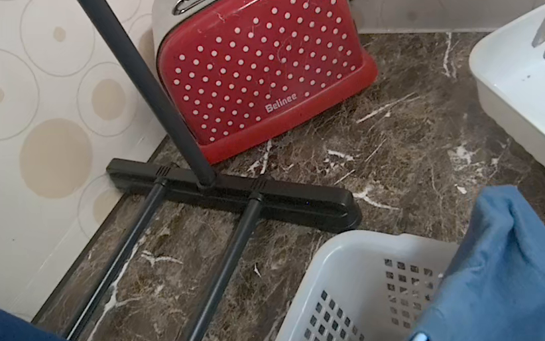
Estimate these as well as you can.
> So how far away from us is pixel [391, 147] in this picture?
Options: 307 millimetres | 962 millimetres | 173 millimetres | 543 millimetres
543 millimetres
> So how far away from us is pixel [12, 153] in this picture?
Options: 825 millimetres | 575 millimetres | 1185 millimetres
575 millimetres
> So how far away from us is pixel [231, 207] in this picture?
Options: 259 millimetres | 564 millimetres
564 millimetres
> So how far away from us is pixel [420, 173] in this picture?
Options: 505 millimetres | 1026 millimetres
505 millimetres
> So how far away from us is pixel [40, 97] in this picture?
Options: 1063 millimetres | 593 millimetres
593 millimetres
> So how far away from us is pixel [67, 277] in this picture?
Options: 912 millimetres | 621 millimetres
621 millimetres
